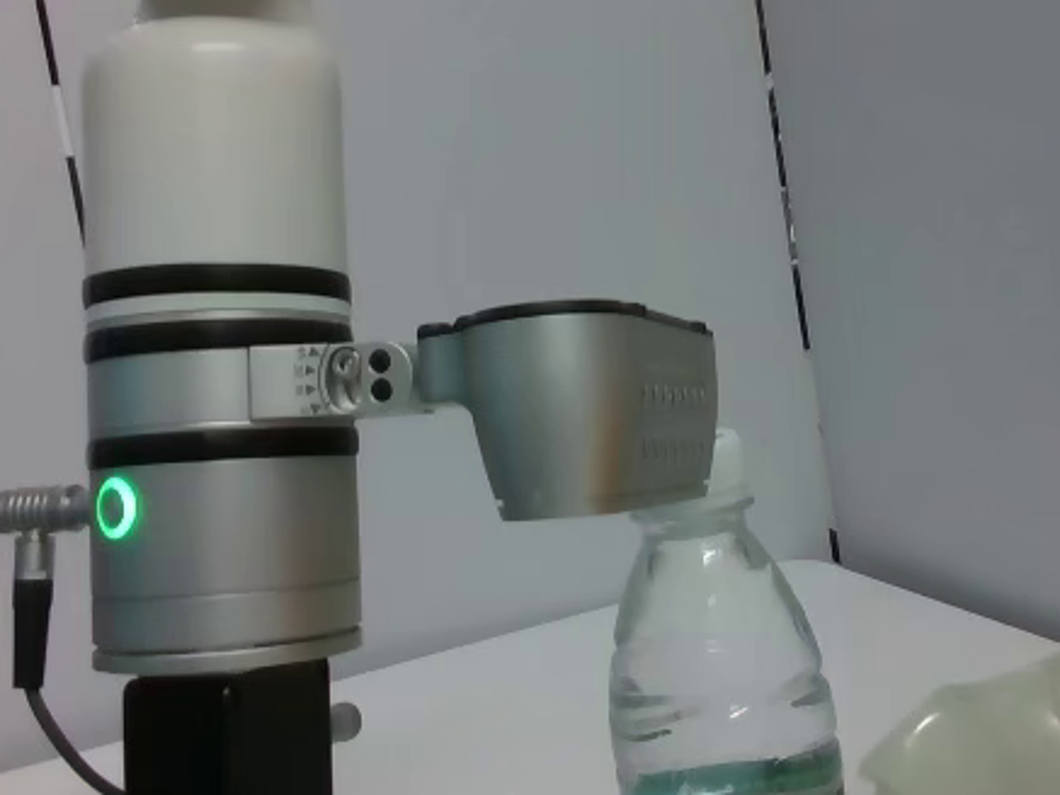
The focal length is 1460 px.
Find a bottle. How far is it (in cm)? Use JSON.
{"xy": [721, 699], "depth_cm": 37.0}
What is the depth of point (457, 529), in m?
0.840
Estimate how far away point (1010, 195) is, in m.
0.695
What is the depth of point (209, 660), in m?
0.294
